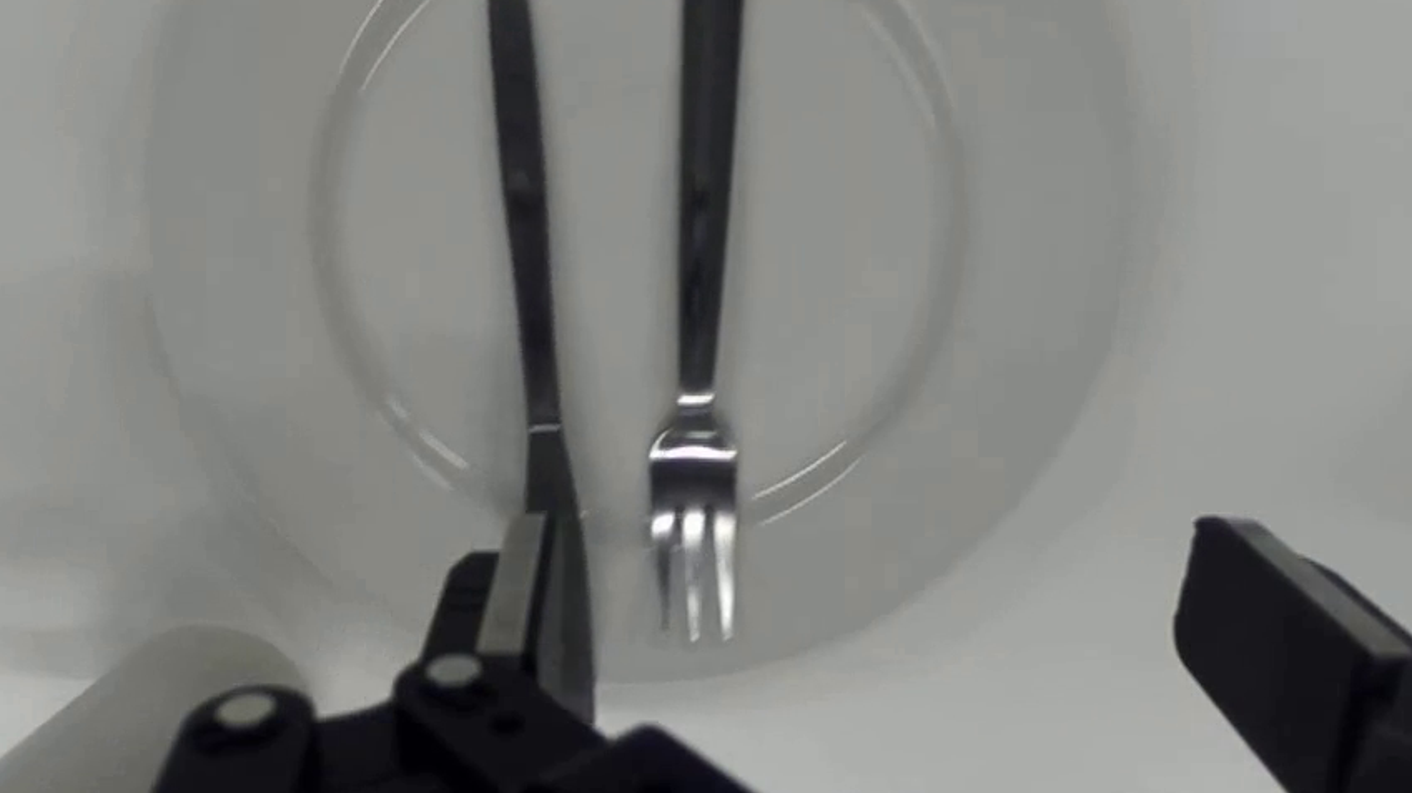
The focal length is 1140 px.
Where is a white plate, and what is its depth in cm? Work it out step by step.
Pixel: (935, 178)
Endpoints: (153, 246), (1126, 254)
Span in pixels = sqrt((1126 - 153)^2 + (254 - 246)^2) = 973 px
Physical span: about 26.0 cm
Distance from the camera = focal length * physical span / span in pixels = 1140 * 26.0 / 973 = 30.5 cm
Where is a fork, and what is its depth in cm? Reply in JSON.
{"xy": [692, 448], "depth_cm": 32.9}
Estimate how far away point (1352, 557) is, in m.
0.36
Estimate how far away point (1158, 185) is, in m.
0.32
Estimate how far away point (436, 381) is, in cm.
32.4
